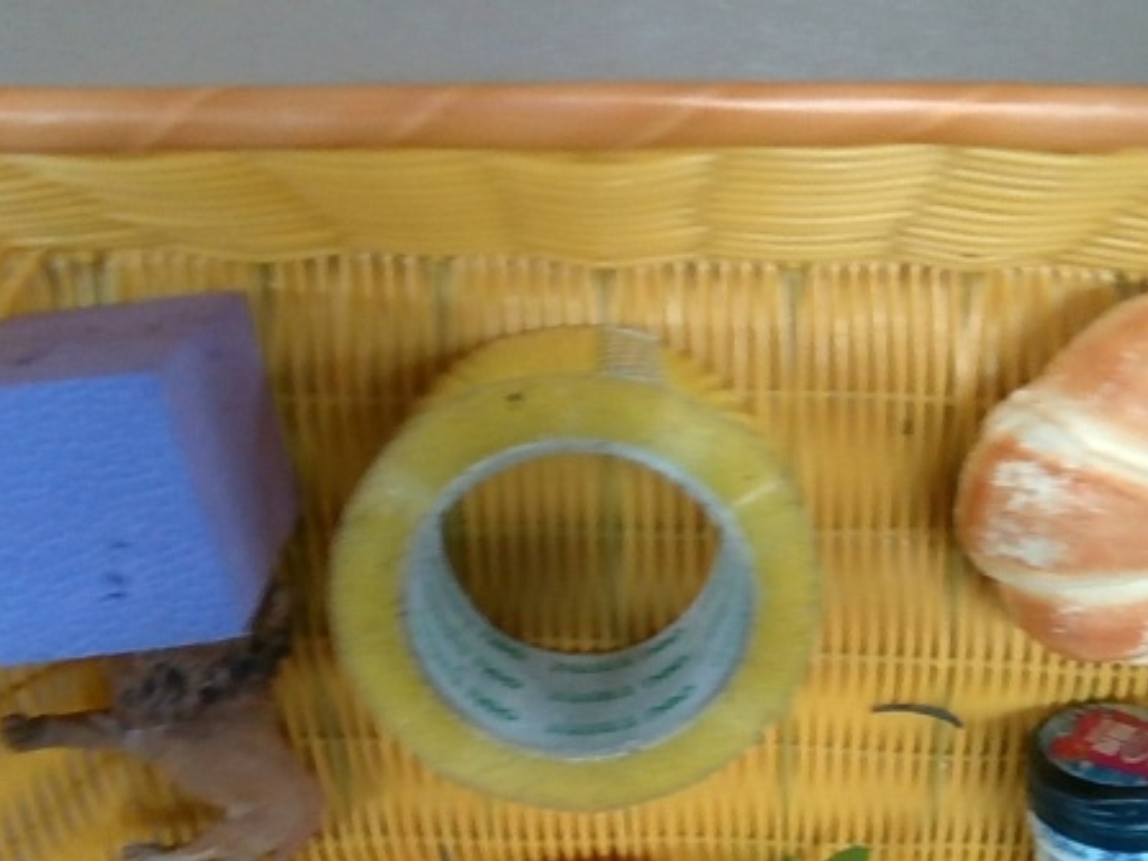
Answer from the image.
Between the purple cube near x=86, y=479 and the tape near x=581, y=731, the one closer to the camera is the purple cube.
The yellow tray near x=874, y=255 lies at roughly 24 centimeters from the camera.
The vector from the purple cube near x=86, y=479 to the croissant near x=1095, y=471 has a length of 21 centimeters.
